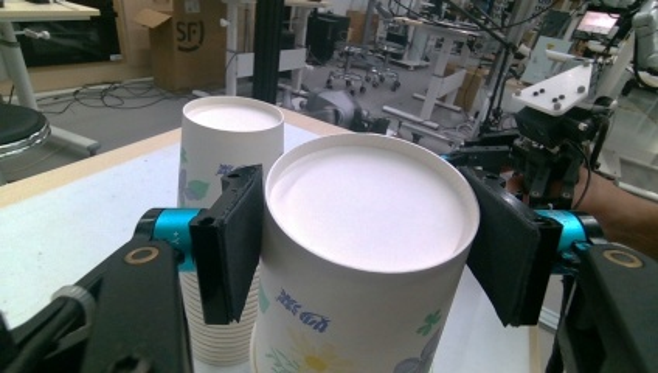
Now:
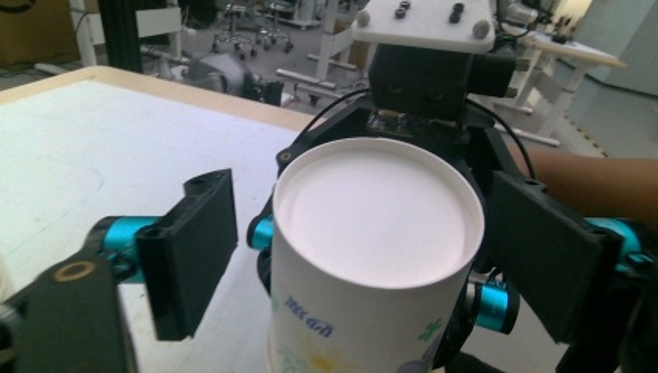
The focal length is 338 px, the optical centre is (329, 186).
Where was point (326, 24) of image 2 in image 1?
[437, 67]
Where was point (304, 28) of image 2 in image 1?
[412, 68]
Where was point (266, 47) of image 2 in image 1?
[374, 84]
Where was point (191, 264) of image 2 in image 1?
on the gripper
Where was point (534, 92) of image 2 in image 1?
out of view
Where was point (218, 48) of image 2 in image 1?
[331, 84]
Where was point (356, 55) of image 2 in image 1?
[463, 97]
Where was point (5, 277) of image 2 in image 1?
hidden
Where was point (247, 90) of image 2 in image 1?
[356, 124]
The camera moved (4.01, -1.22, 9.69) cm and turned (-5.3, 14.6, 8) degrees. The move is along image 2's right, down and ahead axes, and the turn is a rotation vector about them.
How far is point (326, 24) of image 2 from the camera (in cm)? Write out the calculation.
Match in image 1: (437, 67)
Lens distortion: small
With the camera's turn undone = (437, 67) rotated by (5.3, -14.6, -8) degrees = (331, 28)
Parallax in x = 331 - 326 = 5 px, too small to triangulate
Estimated depth ≈ 243.5 cm
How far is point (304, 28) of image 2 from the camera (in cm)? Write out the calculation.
Match in image 1: (412, 68)
Lens distortion: small
With the camera's turn undone = (412, 68) rotated by (5.3, -14.6, -8) degrees = (306, 30)
Parallax in x = 306 - 304 = 2 px, too small to triangulate
Estimated depth ≈ 433.1 cm
